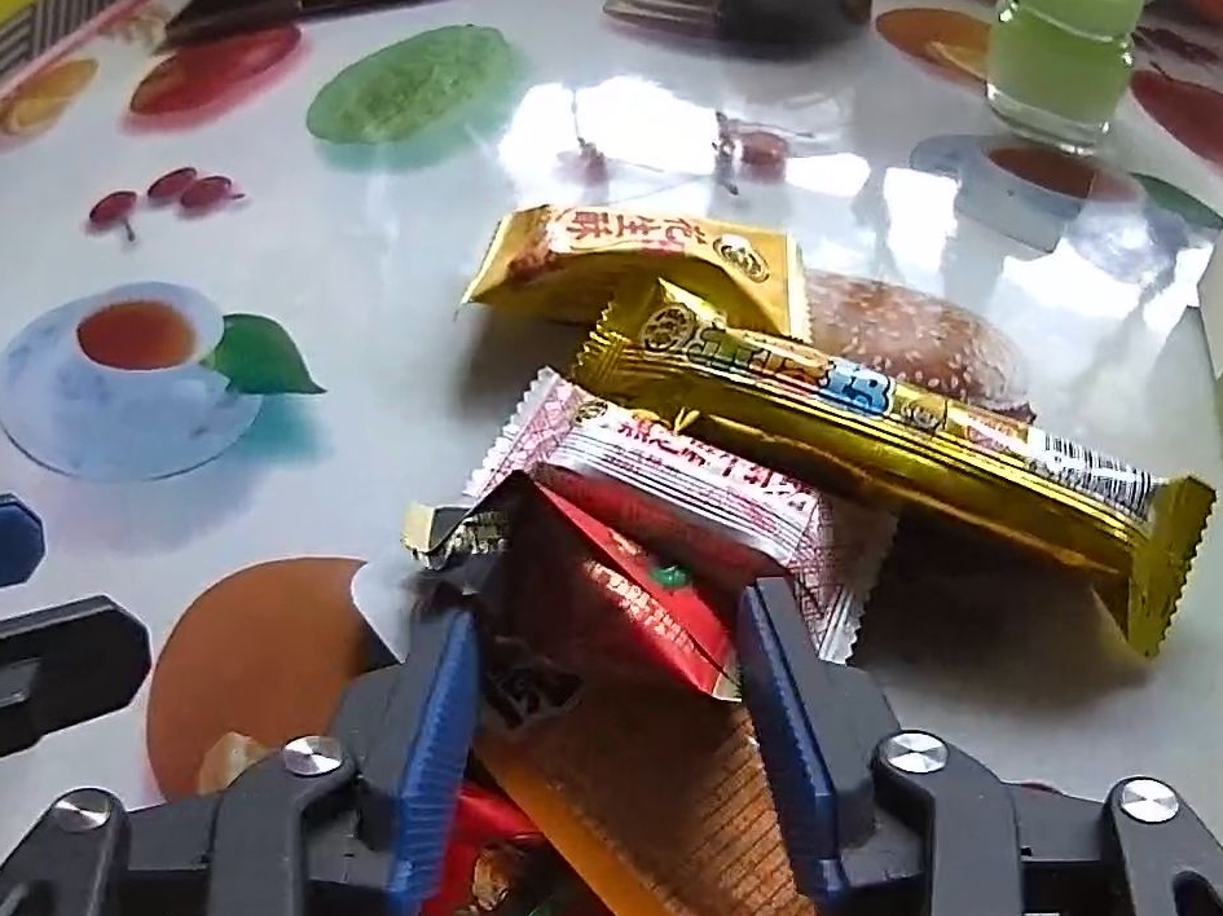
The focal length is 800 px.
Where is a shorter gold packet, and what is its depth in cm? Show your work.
Position in the image: (634, 264)
Edges: (485, 256), (803, 282)
Apparent size = √((803 − 485)² + (282 − 256)²) = 319 px
Real size ≈ 7.5 cm
Distance from the camera = focal length × real size ÷ apparent size = 800 × 7.5 ÷ 319 = 18.8 cm
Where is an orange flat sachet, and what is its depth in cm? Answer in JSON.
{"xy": [709, 859], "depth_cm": 10.2}
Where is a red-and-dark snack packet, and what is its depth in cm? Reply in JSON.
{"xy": [607, 613], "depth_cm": 11.2}
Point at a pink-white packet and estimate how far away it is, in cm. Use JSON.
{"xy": [709, 474], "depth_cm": 13.4}
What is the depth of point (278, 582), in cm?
14.6
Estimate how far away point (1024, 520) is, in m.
0.124
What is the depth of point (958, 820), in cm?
6.4
